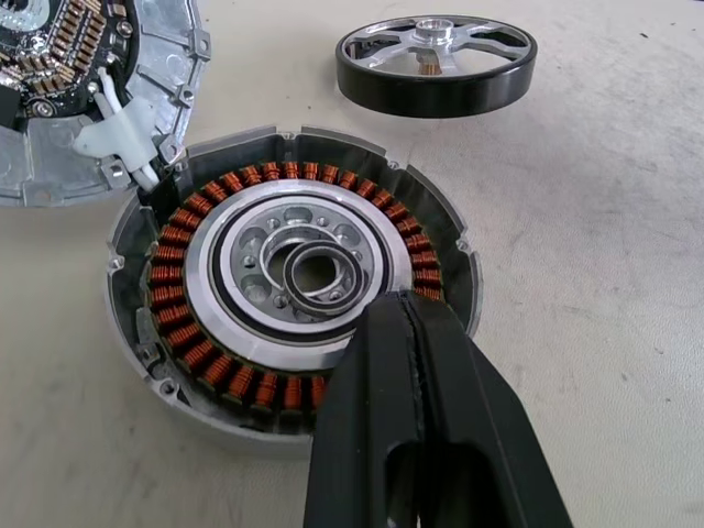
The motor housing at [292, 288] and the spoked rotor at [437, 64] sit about 11.2 centimeters from each other.
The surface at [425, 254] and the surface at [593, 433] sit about 7.2 centimeters from each other.
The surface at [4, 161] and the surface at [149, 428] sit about 6.9 centimeters from each other.
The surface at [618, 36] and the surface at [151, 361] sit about 30.9 centimeters from each other.
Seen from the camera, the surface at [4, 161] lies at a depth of 8.9 centimeters.
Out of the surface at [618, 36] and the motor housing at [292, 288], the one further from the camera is the surface at [618, 36].
